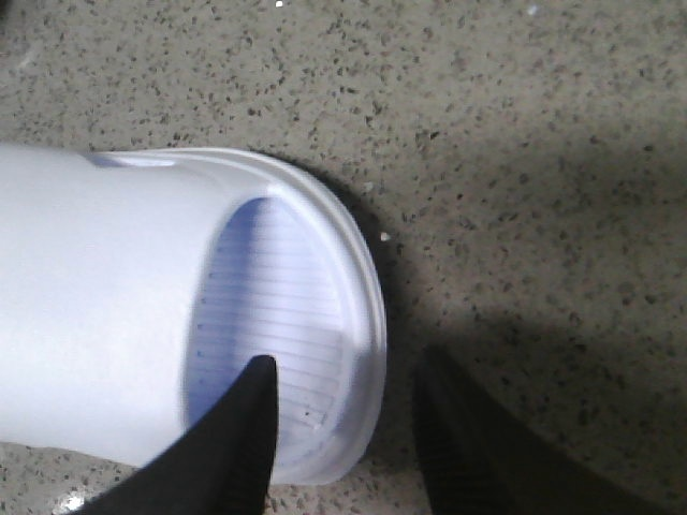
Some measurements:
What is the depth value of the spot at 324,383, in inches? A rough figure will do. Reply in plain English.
The spot at 324,383 is at a depth of 6 inches.
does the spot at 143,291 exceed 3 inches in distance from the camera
Yep
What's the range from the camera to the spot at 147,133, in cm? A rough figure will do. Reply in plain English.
The camera sees the spot at 147,133 at a depth of 21 centimetres.
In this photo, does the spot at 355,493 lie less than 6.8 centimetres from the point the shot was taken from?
Nope
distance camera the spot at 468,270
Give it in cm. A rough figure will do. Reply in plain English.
Along the camera's viewing axis, the spot at 468,270 is 16 centimetres out.
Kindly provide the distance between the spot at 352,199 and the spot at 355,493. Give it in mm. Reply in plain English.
Straight-line distance, the spot at 352,199 to the spot at 355,493: 91 millimetres.
